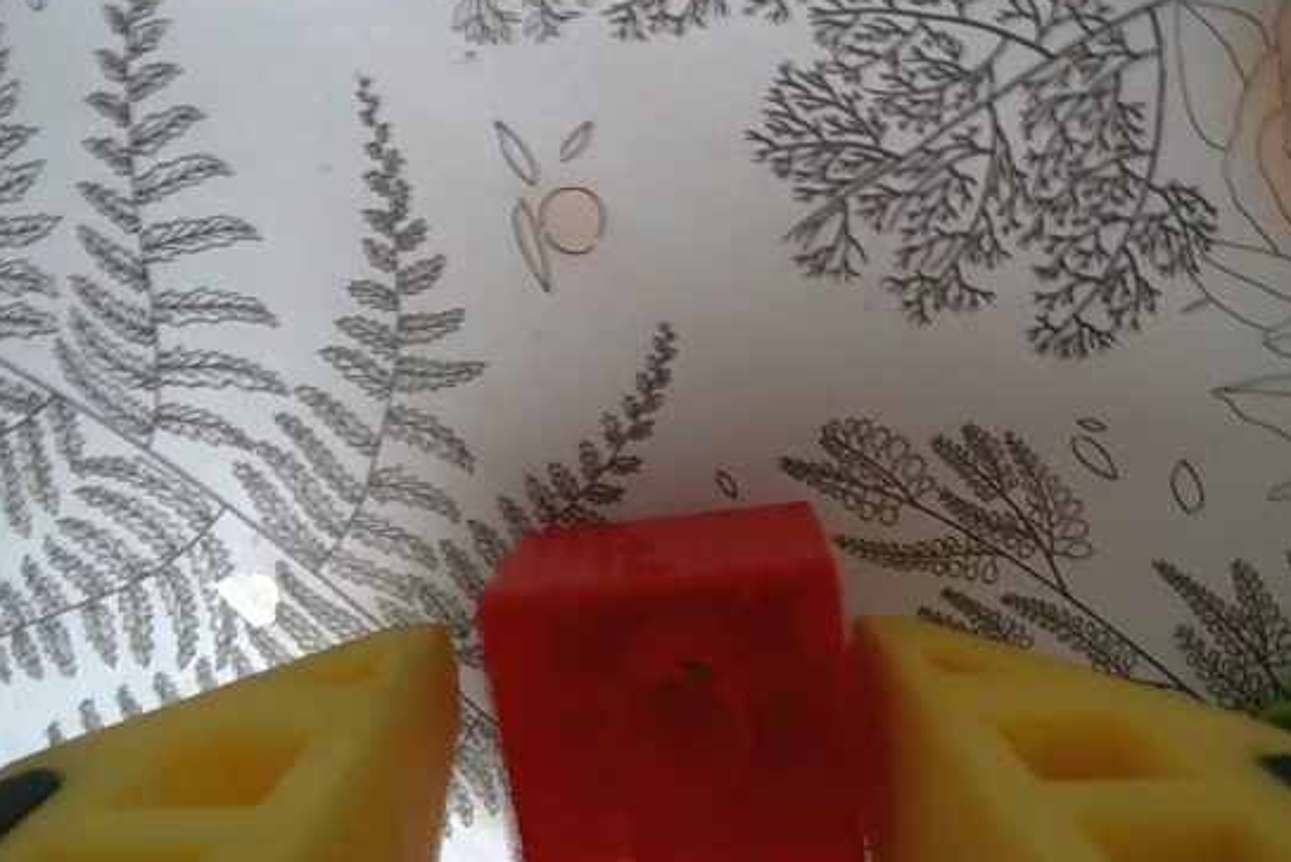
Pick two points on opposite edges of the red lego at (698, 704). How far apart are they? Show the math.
Actual span ≈ 3.0 cm
Edges: (499, 724), (849, 689)
Span in pixels = sqrt((849 - 499)^2 + (724 - 689)^2) = 352 px
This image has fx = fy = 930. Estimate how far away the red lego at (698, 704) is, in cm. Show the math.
Distance = focal length * actual span / span in pixels = 930 * 3.0 / 352 = 7.9 cm
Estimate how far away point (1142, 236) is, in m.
0.097
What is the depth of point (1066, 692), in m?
0.072
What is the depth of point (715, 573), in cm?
7.8
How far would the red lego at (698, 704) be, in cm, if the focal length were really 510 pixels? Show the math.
Distance = focal length * actual span / span in pixels = 510 * 3.0 / 352 = 4.3 cm
